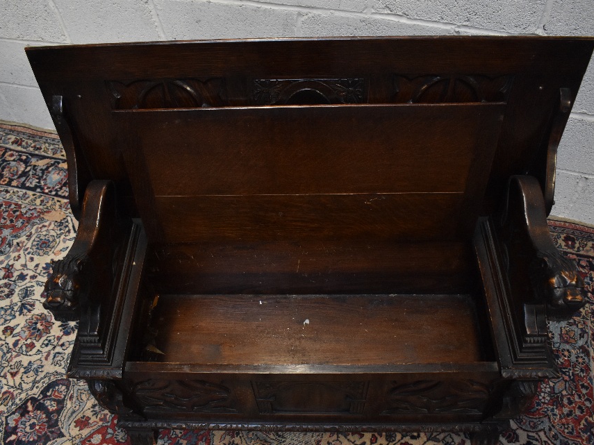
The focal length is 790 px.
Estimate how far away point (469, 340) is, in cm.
171.5
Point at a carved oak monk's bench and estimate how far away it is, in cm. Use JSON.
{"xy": [315, 228], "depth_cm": 169.5}
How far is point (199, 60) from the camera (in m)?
1.450
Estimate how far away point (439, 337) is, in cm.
172.7
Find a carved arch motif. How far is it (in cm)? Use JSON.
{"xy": [451, 88], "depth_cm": 148.6}
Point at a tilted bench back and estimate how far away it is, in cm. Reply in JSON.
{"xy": [311, 153], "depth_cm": 155.9}
